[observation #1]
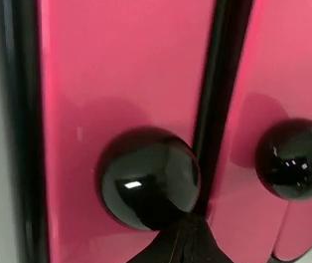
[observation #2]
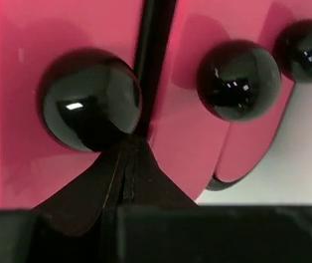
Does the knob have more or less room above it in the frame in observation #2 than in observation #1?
less
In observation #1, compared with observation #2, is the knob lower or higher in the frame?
lower
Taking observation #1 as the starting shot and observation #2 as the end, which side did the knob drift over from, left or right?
right
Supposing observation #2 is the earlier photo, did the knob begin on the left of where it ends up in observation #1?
yes
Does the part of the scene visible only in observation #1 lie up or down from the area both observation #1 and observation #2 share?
up
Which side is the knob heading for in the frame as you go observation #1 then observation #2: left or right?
left
